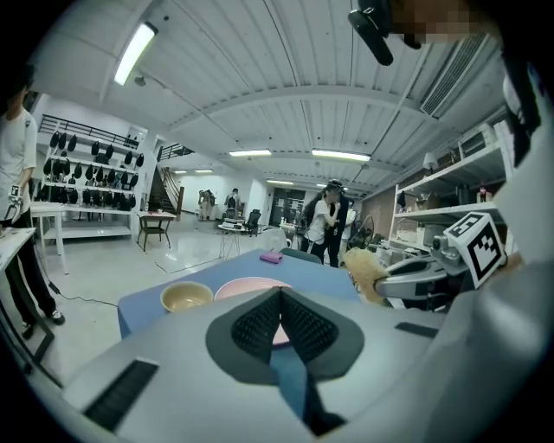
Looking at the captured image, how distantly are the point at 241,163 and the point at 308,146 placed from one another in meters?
2.449

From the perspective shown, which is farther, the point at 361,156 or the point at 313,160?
the point at 313,160

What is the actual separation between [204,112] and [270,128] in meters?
1.350

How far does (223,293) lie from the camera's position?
0.313 metres

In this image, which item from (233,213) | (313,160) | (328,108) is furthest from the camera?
(233,213)

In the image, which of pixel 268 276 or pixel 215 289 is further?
pixel 268 276

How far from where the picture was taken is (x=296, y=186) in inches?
179.94

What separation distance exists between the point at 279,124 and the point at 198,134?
6.994 feet

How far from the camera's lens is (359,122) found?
1.665 metres

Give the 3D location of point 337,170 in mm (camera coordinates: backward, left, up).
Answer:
(-3682, -1866, 1594)

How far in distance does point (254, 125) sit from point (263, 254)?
9.063ft

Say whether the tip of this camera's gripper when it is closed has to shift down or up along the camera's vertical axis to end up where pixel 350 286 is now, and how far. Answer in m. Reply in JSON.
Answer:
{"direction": "down", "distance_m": 0.242}

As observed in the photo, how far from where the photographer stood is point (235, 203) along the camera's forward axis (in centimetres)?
410.0

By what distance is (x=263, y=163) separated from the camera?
4158 millimetres

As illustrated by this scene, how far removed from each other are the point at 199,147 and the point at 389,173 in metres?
5.525

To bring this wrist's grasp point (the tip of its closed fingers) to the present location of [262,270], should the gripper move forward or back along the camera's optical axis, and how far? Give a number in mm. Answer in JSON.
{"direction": "forward", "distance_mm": 454}

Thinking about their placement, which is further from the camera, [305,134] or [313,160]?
[313,160]

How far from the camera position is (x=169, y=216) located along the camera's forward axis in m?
2.051

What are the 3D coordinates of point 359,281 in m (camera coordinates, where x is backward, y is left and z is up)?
(-0.178, -0.133, -0.097)

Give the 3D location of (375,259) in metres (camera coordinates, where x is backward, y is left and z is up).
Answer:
(-0.170, -0.152, -0.058)

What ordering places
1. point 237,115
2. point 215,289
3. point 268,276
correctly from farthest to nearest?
point 237,115
point 268,276
point 215,289

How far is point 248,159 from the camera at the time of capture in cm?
362.1

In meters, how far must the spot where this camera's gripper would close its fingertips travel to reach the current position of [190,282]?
0.305

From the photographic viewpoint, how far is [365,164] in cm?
257.9

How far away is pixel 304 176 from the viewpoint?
4.485m

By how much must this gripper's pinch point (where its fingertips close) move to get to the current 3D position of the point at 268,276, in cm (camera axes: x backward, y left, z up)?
(-40.9, 4.1, -17.6)

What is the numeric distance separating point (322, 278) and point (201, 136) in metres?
3.992
